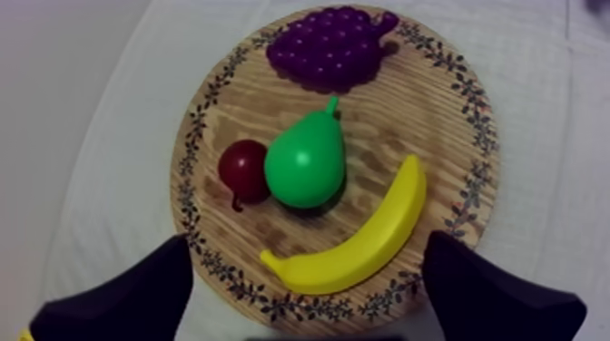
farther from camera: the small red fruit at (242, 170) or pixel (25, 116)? pixel (25, 116)
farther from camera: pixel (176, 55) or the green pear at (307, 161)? pixel (176, 55)
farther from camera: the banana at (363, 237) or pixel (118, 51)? pixel (118, 51)
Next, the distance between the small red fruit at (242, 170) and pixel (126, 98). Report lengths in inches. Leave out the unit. 11.1
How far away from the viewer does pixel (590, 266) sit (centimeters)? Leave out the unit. 21.8
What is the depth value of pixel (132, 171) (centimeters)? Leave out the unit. 41.7
